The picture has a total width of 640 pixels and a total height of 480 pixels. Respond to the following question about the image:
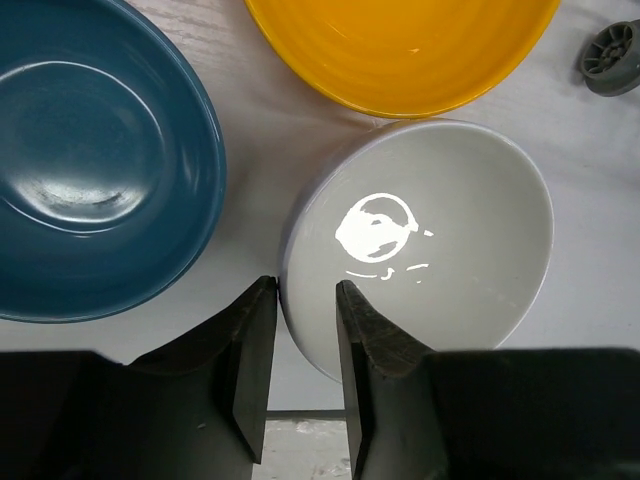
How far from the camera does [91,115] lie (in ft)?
0.511

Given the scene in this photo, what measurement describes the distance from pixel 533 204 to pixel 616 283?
179mm

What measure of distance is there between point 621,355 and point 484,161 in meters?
0.133

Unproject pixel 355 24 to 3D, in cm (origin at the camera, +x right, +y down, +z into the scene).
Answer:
(1.3, -8.5, 14.9)

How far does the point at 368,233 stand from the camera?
19.6cm

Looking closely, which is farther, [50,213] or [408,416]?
[50,213]

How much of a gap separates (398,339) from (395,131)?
3.14 inches

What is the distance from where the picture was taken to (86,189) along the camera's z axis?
0.166 metres

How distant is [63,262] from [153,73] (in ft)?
0.290

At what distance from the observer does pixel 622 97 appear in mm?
222

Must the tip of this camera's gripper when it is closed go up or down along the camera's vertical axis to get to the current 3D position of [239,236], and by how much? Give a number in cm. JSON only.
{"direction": "up", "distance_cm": 2.1}

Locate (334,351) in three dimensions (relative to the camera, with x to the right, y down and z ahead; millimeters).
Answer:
(5, 44, 164)

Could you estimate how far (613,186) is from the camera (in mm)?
244

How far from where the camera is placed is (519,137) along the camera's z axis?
0.214m

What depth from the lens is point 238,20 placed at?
0.522ft

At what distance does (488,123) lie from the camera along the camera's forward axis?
205 millimetres

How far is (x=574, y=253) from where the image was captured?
0.256 meters

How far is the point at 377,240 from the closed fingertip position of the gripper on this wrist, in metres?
0.061

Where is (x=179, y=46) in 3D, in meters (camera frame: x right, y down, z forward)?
(-0.058, -0.081, 0.158)

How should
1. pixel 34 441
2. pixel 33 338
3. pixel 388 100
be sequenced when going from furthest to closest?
pixel 33 338 → pixel 388 100 → pixel 34 441

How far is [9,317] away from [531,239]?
0.206 meters

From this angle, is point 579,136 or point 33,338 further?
point 579,136

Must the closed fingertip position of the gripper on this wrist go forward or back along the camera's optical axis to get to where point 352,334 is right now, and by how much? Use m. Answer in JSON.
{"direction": "back", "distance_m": 0.057}

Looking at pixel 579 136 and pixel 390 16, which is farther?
pixel 579 136

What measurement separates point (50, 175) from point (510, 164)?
185mm

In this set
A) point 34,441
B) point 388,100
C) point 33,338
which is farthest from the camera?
point 33,338

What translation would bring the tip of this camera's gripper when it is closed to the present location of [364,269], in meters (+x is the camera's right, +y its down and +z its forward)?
(0.027, -0.004, 0.049)
